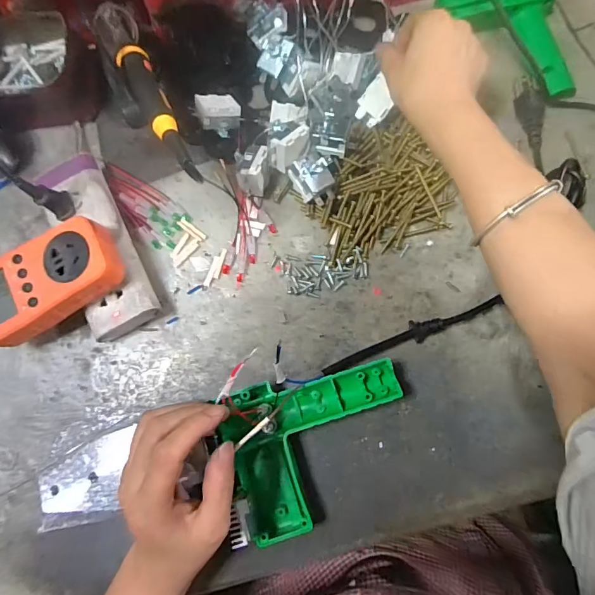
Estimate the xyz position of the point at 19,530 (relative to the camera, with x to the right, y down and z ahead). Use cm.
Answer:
(-23.6, 19.8, 35.7)

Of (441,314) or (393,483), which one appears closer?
(393,483)

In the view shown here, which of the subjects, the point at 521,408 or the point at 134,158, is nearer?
the point at 521,408

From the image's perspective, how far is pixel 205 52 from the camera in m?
0.44

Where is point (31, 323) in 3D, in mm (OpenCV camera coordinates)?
(-215, 21, 340)

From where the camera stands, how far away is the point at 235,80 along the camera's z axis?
1.443ft

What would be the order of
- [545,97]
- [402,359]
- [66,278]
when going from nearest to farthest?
[66,278], [402,359], [545,97]

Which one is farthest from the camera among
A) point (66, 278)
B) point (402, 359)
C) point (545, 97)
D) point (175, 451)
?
point (545, 97)

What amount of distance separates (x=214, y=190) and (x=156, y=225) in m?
0.07

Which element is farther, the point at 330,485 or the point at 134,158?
the point at 134,158

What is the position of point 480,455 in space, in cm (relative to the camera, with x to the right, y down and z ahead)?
(15.4, 13.3, 35.4)

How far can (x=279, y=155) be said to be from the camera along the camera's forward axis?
0.38 m

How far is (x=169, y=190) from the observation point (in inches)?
16.52

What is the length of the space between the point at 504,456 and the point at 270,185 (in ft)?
1.05

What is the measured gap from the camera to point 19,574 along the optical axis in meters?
0.34

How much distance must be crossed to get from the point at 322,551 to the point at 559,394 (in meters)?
0.22

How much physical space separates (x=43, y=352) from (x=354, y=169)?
0.34 metres

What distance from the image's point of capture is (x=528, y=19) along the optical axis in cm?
43.0

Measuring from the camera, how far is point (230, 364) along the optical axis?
0.38 m

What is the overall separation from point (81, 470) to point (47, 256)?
0.18 metres

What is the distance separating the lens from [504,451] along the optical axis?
13.89 inches

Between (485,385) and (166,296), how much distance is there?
0.980 feet

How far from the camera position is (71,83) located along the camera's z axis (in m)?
0.40
